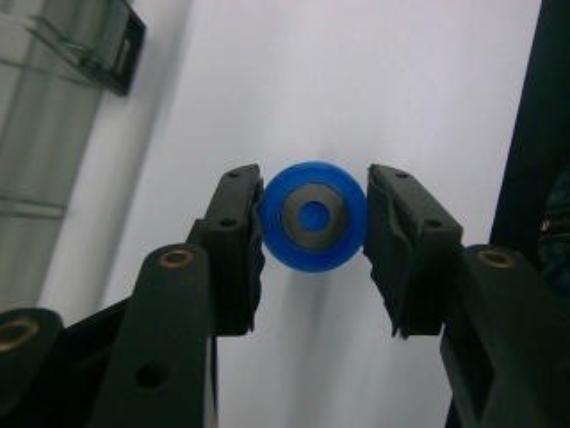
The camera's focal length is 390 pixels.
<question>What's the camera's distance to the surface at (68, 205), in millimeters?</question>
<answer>140</answer>
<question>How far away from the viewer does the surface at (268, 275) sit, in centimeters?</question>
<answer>13.9</answer>
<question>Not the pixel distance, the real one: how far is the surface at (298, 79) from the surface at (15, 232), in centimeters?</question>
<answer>10.5</answer>
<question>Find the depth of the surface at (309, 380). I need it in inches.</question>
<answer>5.4</answer>
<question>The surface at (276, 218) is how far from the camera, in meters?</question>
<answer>0.096</answer>
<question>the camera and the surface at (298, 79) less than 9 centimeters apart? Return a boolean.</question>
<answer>false</answer>
